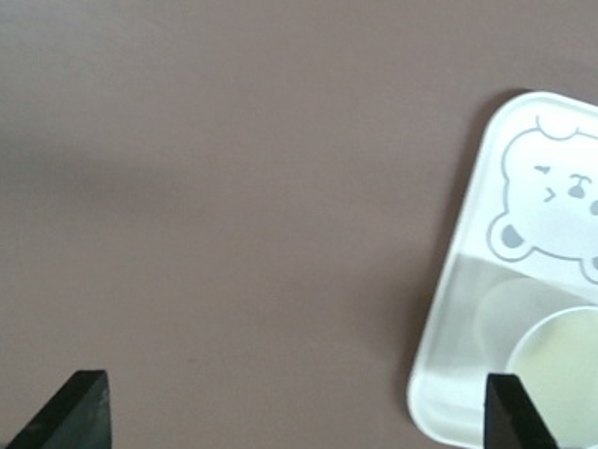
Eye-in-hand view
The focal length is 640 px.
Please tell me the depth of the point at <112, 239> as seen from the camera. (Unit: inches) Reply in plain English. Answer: The point at <112, 239> sits 14.8 inches from the camera.
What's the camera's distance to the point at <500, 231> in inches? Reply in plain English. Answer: The estimated depth of the point at <500, 231> from the camera is 15.0 inches.
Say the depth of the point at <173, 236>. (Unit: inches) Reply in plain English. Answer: The z-distance from the camera to the point at <173, 236> is 14.8 inches.
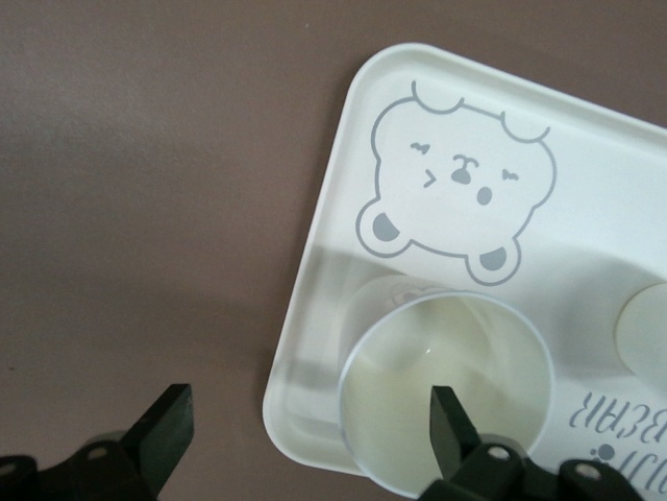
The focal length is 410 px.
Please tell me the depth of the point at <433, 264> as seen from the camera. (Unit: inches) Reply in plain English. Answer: The point at <433, 264> sits 8.5 inches from the camera.
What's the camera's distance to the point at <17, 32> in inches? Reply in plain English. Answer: The estimated depth of the point at <17, 32> from the camera is 7.4 inches.
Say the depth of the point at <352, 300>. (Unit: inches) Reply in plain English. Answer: The z-distance from the camera to the point at <352, 300> is 8.4 inches.
